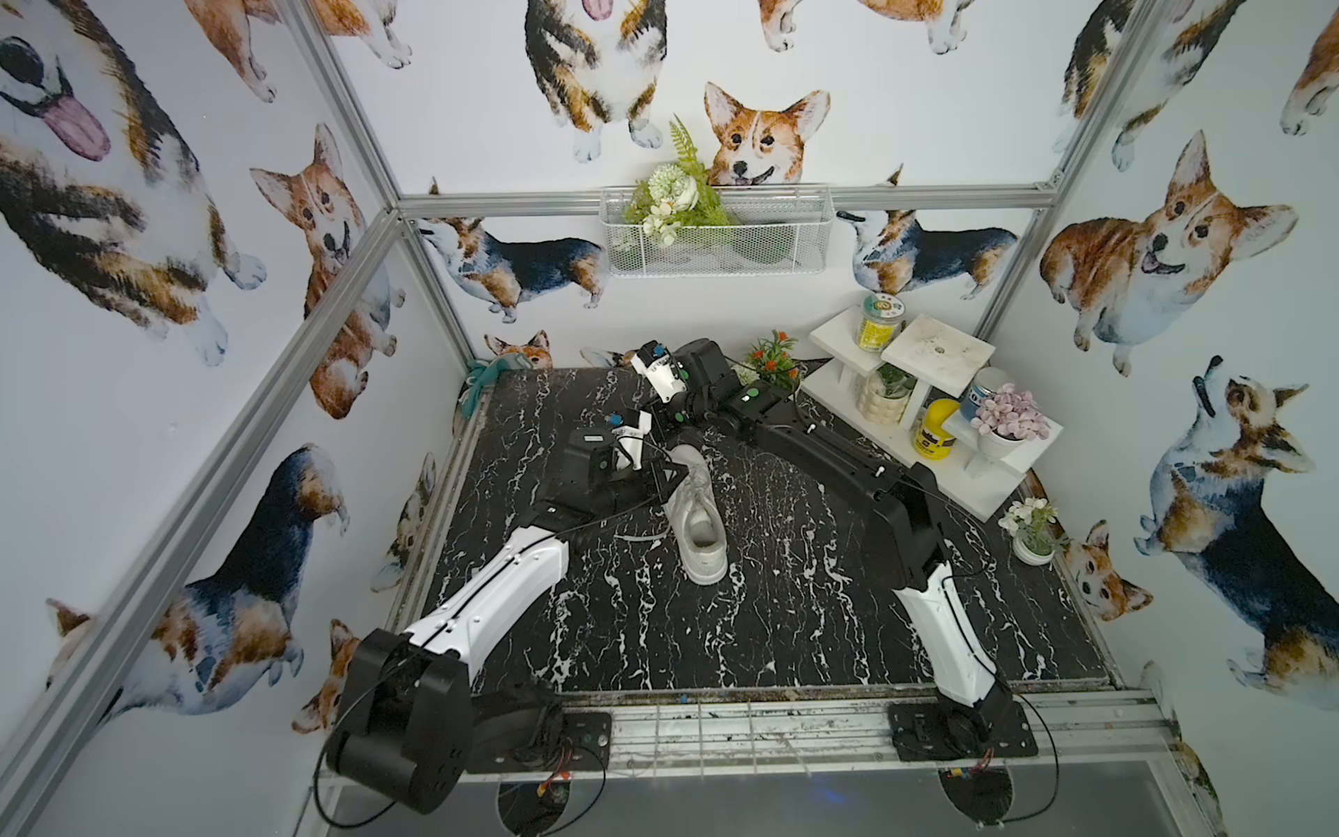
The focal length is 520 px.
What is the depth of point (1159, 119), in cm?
76.9
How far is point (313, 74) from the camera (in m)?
0.76
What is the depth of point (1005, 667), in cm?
81.9
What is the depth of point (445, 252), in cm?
103.5
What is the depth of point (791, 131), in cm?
87.9
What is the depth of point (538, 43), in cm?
77.1
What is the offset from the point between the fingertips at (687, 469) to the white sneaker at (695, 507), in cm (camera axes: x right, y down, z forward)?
1.1, 7.4, 7.8
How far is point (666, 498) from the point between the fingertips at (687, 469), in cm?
10.7
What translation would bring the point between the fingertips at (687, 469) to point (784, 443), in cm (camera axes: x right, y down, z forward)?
12.4, -5.2, -18.1
